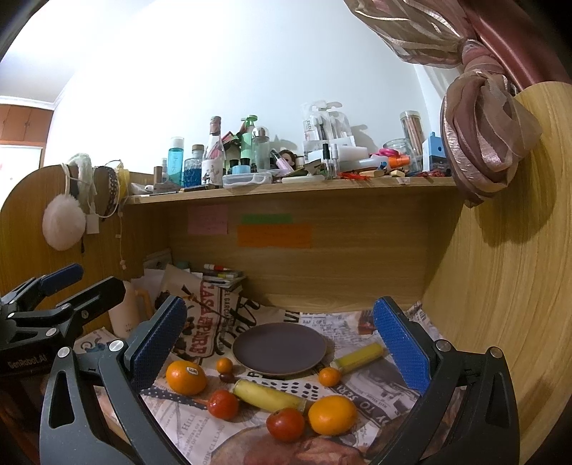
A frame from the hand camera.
Find the depth of the banana at pixel 269,394. Answer in centimetres.
25.0
How far are the dark round plate at pixel 280,349 and the point at 276,395 from each other, in centimetres?
18.0
What's the depth to the dark round plate at pixel 280,349, in centimetres?
42.9
How far from the banana at pixel 269,394 is the point at 435,314, in centimetres?
39.7
Estimate the camera's range to the point at 315,294. Answer in centimetres.
58.1
